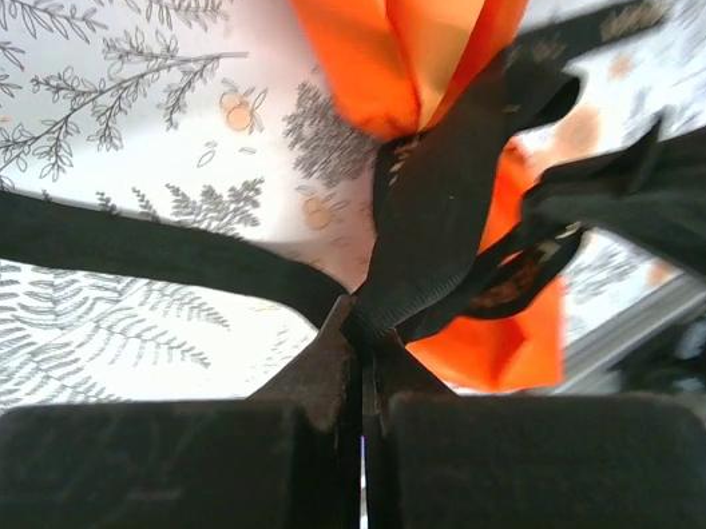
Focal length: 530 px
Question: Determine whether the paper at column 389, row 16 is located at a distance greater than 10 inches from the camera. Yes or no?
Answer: No

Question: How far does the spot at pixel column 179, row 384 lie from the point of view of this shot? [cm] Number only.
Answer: 23.9

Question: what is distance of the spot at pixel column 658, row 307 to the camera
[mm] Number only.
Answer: 418

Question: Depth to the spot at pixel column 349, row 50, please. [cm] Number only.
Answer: 17.4

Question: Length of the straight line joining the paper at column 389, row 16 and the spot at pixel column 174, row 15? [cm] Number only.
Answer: 8.4

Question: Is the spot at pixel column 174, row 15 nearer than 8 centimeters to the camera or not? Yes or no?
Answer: No

